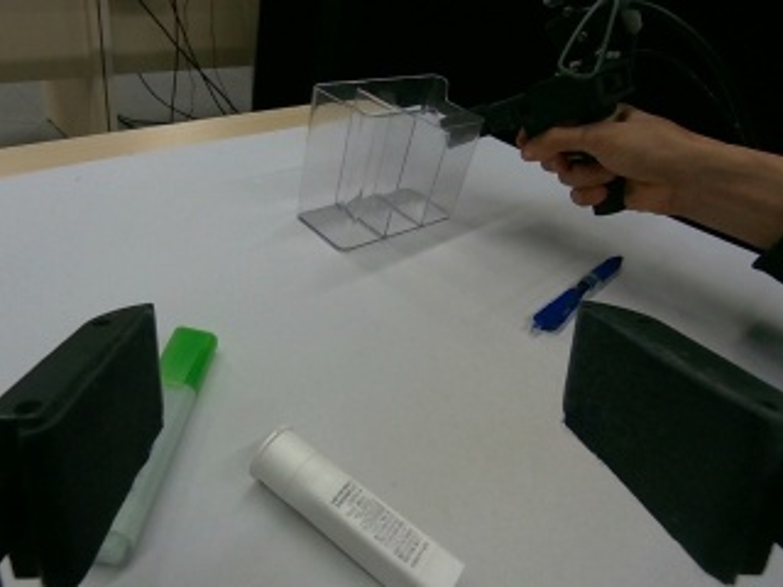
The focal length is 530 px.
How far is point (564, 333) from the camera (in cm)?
34.6
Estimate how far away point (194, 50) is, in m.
1.725
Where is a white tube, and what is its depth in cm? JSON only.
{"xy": [356, 507], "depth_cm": 20.2}
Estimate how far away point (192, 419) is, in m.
0.250
